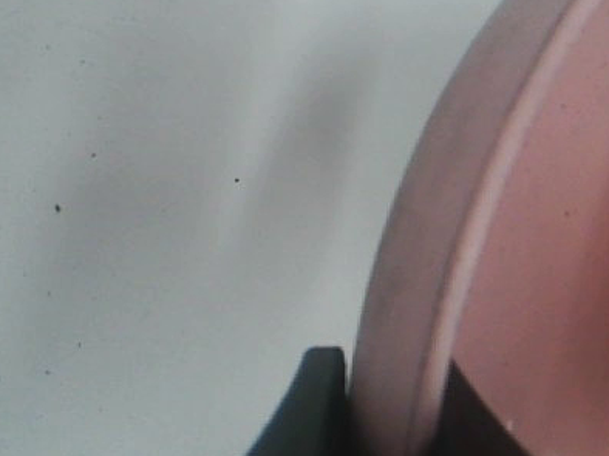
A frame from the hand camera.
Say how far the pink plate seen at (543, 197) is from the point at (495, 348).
1 inch
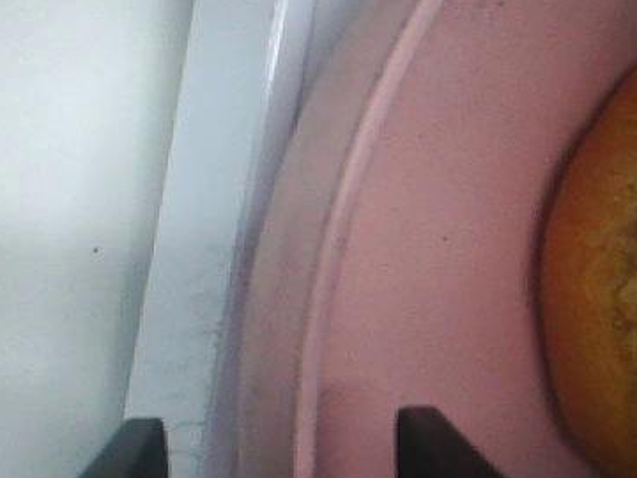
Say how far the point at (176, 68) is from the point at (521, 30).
3 inches
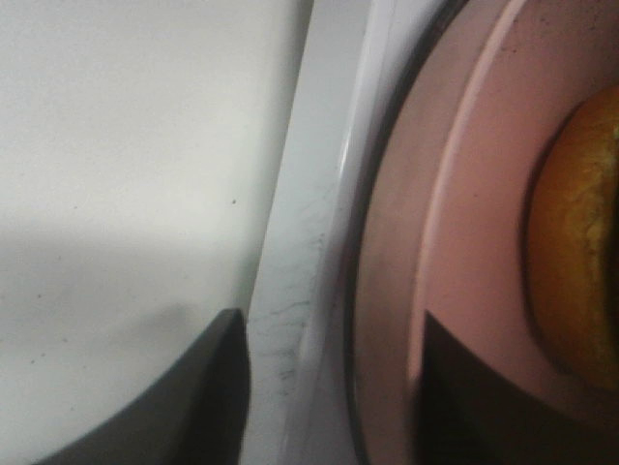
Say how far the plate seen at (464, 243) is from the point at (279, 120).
3 inches
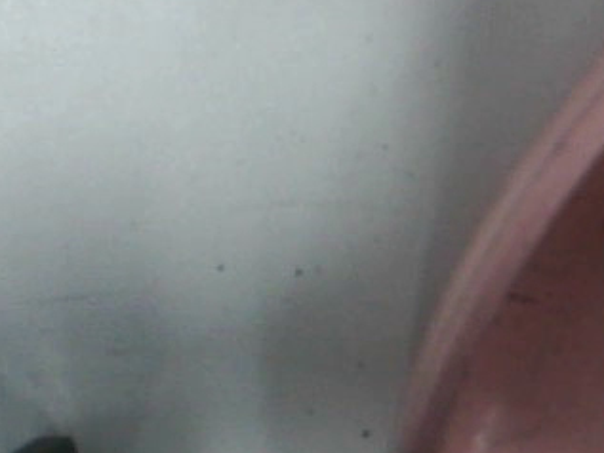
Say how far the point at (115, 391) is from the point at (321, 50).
2 inches
